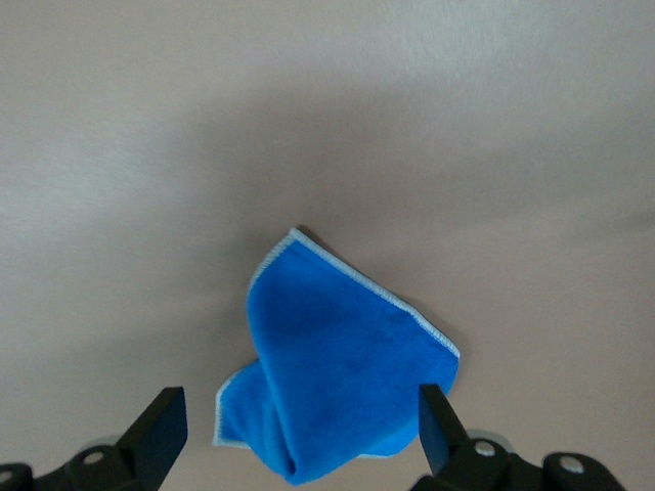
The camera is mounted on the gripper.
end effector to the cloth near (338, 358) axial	4 inches.
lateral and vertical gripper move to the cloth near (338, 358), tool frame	Right 1 inch, down 1 inch.
